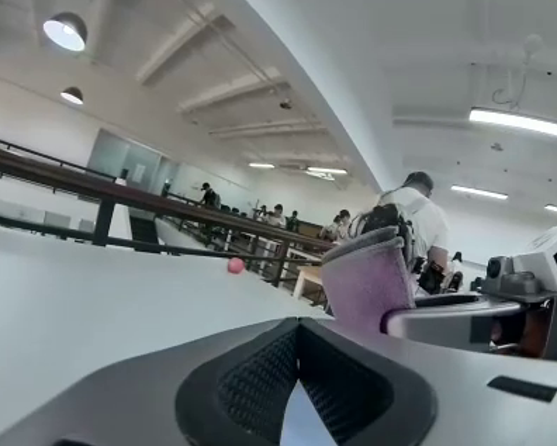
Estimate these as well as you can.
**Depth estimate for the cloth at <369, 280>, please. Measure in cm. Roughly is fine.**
Estimated at 15 centimeters.

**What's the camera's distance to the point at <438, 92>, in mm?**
It's roughly 2426 millimeters from the lens.

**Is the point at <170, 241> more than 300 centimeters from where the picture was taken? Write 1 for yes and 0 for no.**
1

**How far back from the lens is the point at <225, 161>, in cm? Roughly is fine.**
It's about 650 centimeters away.

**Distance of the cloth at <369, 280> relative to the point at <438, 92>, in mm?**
That's roughly 3874 millimeters.

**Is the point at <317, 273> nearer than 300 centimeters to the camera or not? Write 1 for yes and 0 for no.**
1

